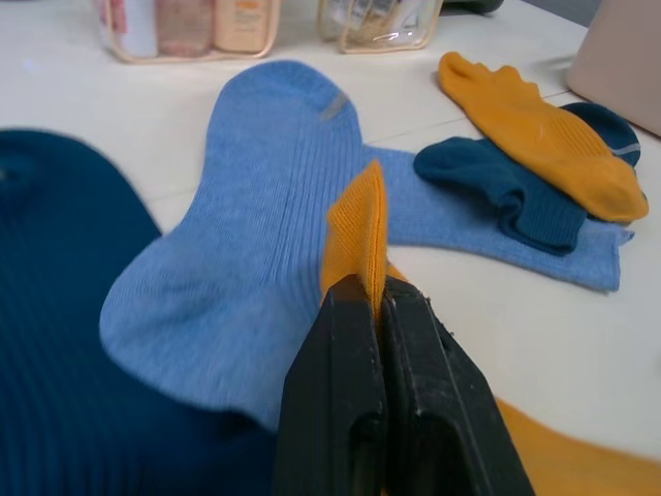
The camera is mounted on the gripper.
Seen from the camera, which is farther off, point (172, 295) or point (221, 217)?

The farther one is point (221, 217).

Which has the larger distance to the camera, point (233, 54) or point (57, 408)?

Point (233, 54), it's more distant.

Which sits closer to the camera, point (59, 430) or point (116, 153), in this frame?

Closer: point (59, 430)

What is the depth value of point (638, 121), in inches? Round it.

Approximately 13 inches.

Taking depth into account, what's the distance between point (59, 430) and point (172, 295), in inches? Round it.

Best guess: 2 inches.

